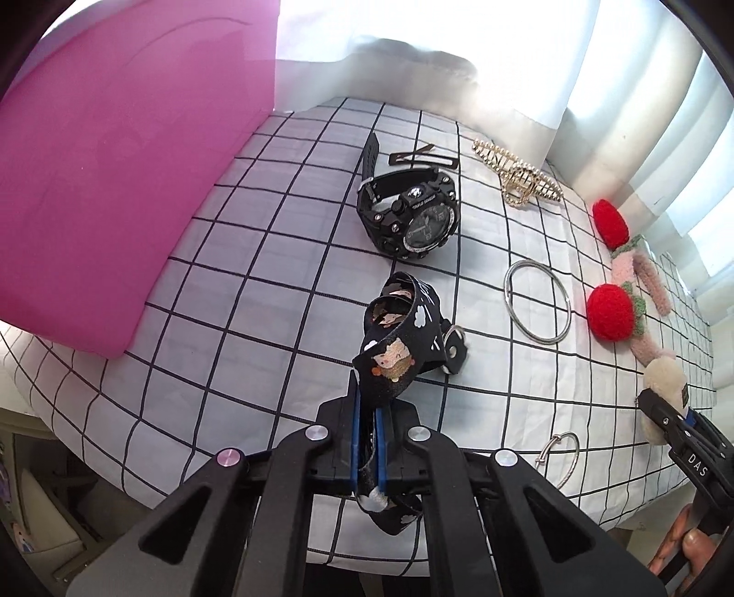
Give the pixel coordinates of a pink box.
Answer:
[106, 170]

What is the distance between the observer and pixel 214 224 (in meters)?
0.187

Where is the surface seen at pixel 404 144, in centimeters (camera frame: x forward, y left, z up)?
(24.8, -3.9, 16.3)

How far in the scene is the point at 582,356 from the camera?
0.184 meters

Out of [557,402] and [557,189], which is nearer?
[557,402]

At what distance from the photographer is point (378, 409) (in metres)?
0.089

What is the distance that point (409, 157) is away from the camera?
23.9cm

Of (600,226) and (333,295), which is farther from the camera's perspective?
(600,226)

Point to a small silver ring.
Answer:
(562, 459)

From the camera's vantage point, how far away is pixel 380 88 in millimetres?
268

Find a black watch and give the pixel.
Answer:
(408,218)

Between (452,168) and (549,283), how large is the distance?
14.1cm

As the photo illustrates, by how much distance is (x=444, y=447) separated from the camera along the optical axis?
0.068 m

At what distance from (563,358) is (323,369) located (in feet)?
0.601

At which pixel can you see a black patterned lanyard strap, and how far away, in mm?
[397, 340], 92 mm

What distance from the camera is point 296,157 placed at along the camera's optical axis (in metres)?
0.223

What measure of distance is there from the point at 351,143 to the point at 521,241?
7.23 inches

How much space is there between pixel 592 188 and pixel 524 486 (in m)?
0.367

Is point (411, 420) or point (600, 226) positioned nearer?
point (411, 420)

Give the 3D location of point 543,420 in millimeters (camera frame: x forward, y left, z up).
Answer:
(161, -127, -82)

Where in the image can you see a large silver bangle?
(537, 301)

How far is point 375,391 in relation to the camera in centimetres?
9.1
